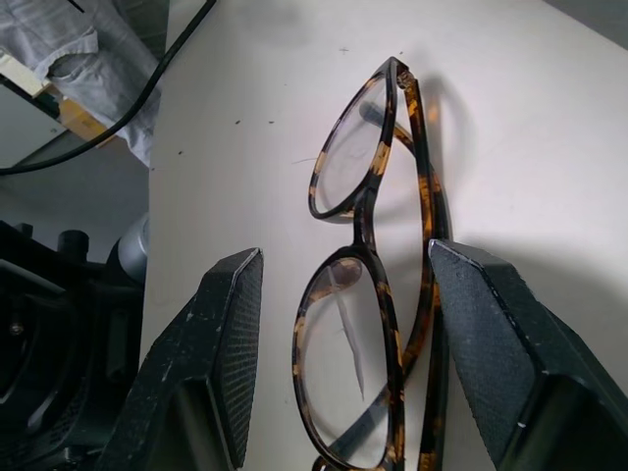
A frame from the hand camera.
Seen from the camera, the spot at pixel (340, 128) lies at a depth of 6.1 in.
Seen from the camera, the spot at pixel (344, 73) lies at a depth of 7.5 in.
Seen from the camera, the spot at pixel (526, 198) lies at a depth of 4.7 in.
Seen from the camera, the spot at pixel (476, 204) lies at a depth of 5.0 in.
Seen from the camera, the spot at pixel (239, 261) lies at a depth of 3.4 in.
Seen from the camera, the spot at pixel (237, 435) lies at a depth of 2.8 in.
